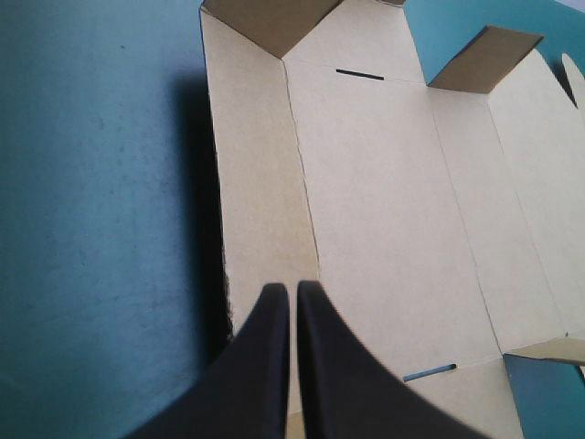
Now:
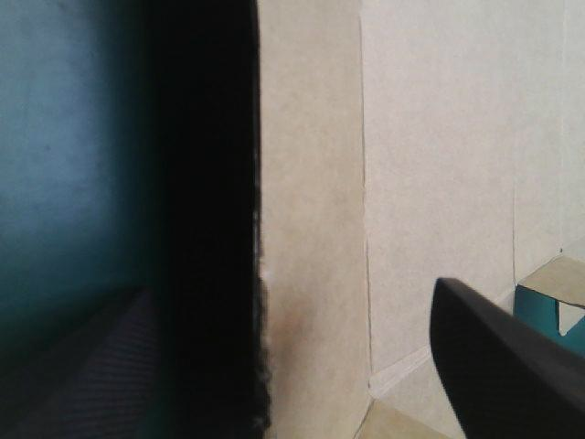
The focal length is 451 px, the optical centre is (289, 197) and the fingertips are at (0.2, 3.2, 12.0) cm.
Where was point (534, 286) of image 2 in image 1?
[525, 353]
